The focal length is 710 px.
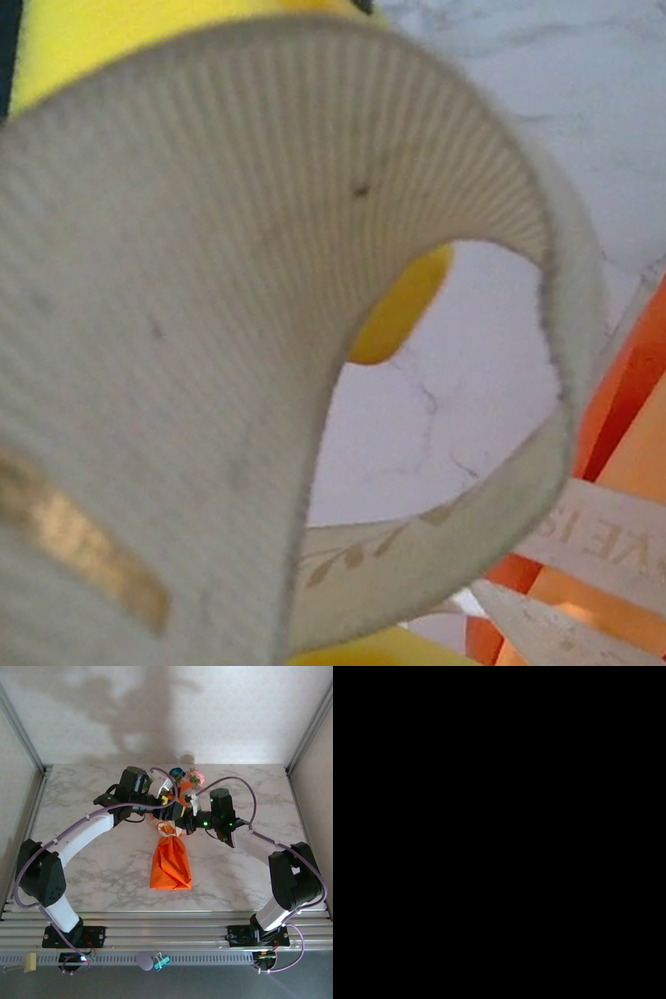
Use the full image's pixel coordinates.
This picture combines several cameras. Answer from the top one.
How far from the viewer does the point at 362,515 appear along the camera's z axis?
0.303 meters

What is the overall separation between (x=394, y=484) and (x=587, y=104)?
0.269 metres

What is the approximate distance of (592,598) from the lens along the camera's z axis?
18.2 centimetres

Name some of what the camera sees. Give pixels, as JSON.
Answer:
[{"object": "ribbon", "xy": [212, 262]}]

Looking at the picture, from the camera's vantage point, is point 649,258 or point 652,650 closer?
point 652,650

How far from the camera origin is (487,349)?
1.120 ft

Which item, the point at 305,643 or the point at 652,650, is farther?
the point at 652,650

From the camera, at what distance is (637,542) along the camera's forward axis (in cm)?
17.9

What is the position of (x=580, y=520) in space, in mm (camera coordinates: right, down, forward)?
(63, 48, 190)

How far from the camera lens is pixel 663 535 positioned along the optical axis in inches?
6.96

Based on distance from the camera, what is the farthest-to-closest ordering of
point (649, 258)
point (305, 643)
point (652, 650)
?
point (649, 258), point (652, 650), point (305, 643)

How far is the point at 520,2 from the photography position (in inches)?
21.52

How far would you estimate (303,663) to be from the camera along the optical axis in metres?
0.070

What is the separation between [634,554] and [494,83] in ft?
1.244

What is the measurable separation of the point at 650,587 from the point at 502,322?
0.187m

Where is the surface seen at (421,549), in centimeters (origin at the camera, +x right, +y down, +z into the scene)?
(0.8, 2.1, 6.9)

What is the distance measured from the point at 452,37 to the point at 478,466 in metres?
0.373

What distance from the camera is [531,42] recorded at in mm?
504
